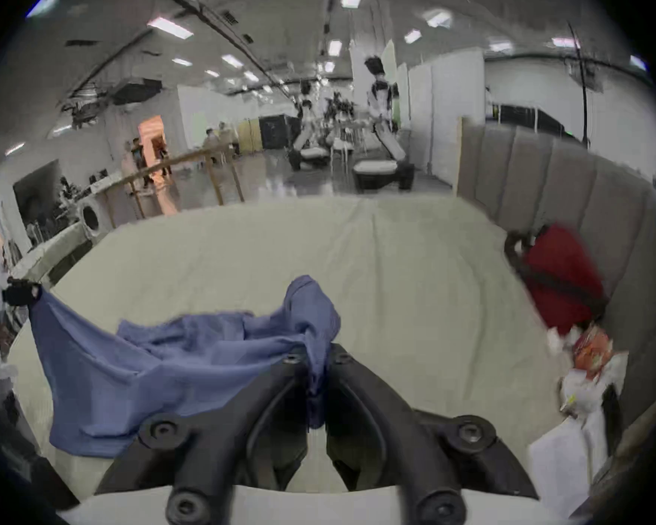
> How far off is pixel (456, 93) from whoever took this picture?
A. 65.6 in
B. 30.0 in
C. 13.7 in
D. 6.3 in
A. 65.6 in
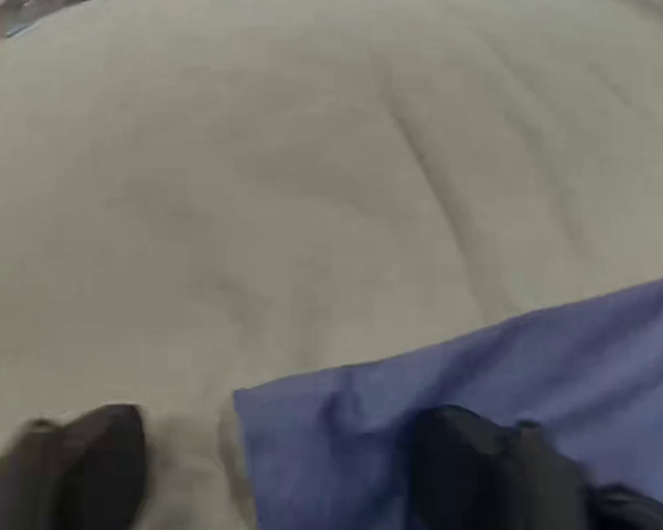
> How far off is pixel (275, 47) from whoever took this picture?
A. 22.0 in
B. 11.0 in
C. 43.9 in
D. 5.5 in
B. 11.0 in
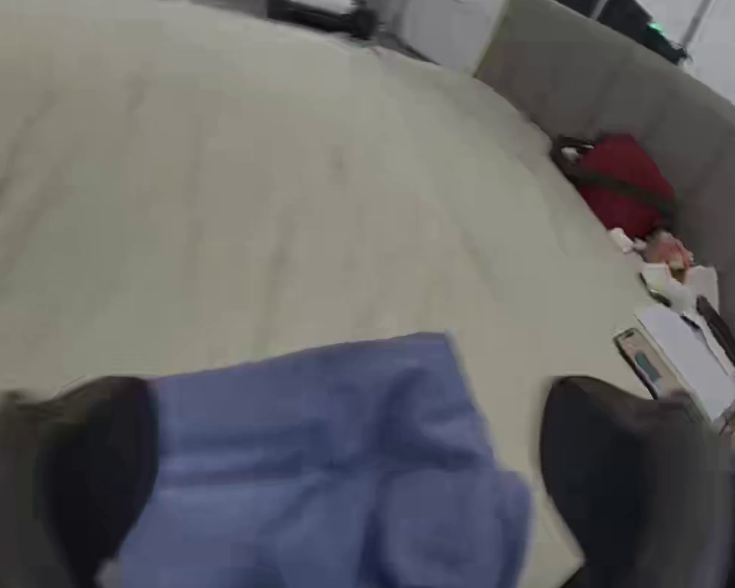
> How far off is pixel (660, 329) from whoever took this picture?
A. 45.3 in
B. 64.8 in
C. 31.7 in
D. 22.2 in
D. 22.2 in
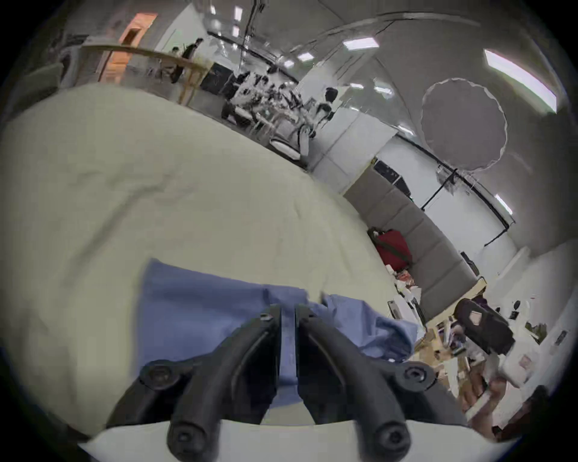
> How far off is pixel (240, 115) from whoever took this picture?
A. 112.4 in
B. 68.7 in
A. 112.4 in
